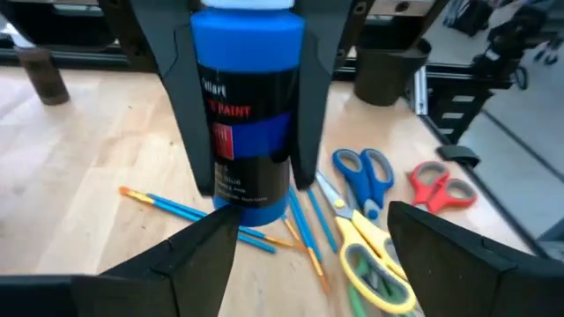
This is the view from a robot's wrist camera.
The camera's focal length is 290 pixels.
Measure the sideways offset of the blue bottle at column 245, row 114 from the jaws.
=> 0.9 in to the left, approximately.
